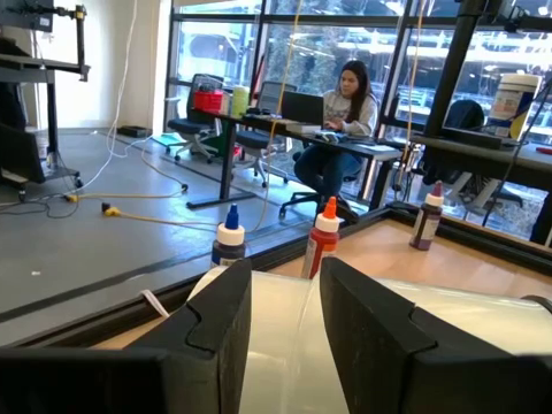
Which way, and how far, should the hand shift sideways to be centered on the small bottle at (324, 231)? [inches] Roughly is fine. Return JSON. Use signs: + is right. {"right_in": 3}
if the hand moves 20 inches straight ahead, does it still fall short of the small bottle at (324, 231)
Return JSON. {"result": false}
